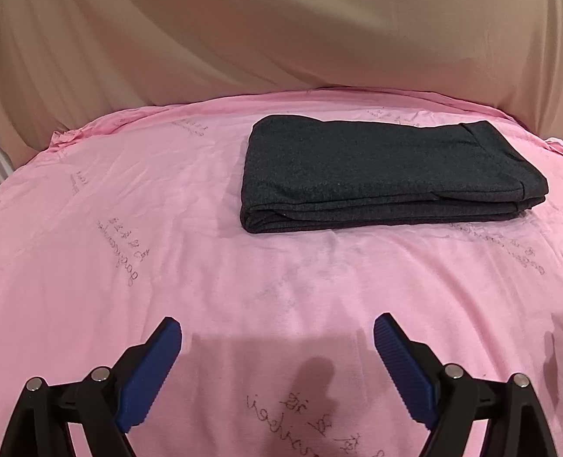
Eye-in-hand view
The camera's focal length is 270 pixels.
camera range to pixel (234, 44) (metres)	0.351
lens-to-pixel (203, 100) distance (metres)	0.451
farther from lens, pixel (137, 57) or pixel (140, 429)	pixel (137, 57)
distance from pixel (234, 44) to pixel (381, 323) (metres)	0.435
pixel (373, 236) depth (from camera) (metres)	0.187
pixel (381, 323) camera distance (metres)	0.103
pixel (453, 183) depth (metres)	0.183
